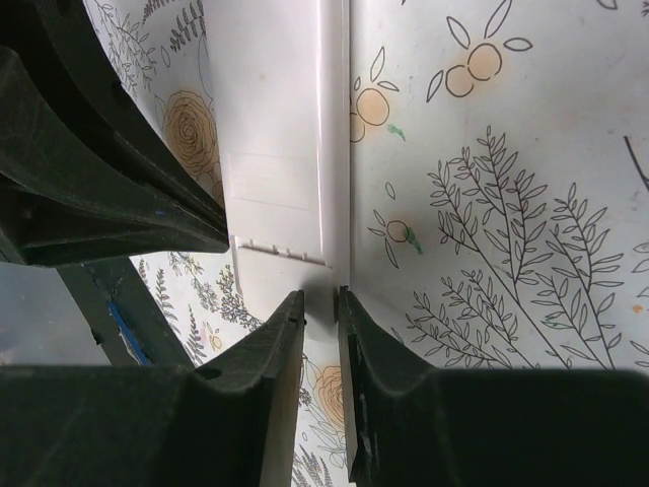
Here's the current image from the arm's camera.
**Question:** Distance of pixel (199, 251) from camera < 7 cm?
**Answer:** No

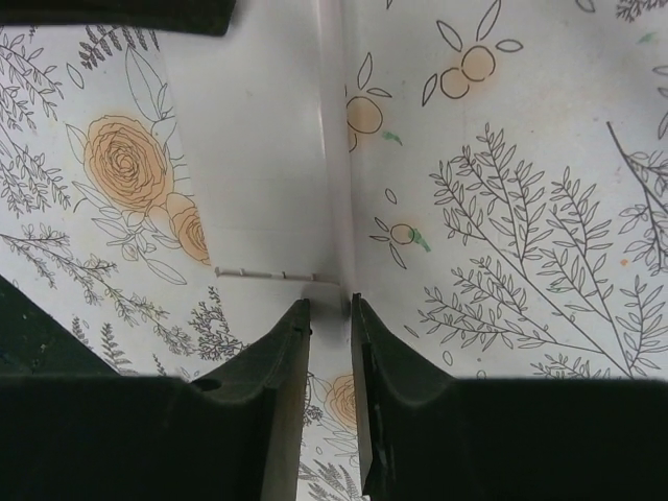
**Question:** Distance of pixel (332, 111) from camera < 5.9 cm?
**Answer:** No

